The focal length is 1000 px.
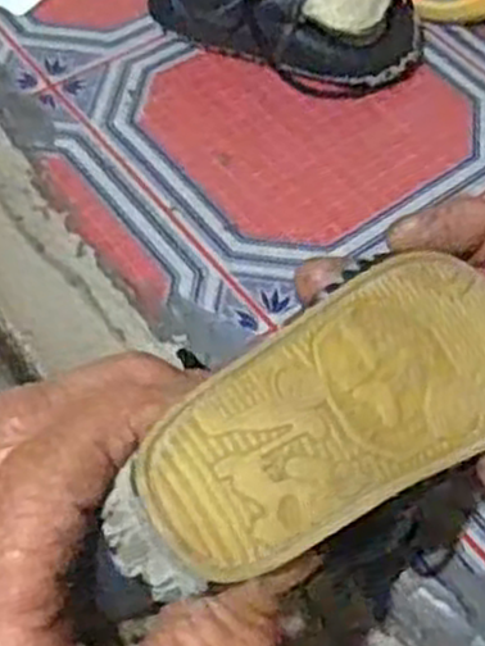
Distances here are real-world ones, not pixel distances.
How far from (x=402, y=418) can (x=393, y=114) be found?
25.2 centimetres

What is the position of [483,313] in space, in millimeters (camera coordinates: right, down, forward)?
(60, -2, 246)

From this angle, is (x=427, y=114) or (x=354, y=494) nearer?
(x=354, y=494)

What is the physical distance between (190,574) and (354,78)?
0.302 metres

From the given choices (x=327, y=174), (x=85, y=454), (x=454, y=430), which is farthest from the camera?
(x=327, y=174)

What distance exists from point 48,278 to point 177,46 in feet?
0.458

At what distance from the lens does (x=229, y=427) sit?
206 mm

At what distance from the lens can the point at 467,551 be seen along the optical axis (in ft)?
1.090

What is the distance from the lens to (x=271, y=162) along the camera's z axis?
43.0 centimetres

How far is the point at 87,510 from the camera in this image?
20.0 centimetres

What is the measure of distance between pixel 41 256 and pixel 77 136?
67 millimetres

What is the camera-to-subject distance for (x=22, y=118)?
1.464ft

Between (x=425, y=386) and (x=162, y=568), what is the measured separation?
7.2cm

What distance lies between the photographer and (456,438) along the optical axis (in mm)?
227

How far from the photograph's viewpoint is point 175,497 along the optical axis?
0.198m

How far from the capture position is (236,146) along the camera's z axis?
435 millimetres

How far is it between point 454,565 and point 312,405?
0.466ft

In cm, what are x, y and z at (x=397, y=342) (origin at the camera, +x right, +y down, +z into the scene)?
(3.5, 0.4, 22.8)

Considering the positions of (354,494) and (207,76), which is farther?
(207,76)

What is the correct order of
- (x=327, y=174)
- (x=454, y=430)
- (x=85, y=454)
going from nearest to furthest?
(x=85, y=454), (x=454, y=430), (x=327, y=174)

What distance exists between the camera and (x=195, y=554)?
0.197 m

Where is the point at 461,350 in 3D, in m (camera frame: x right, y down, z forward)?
(0.052, 0.006, 0.237)

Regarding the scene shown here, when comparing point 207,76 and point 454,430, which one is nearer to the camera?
point 454,430
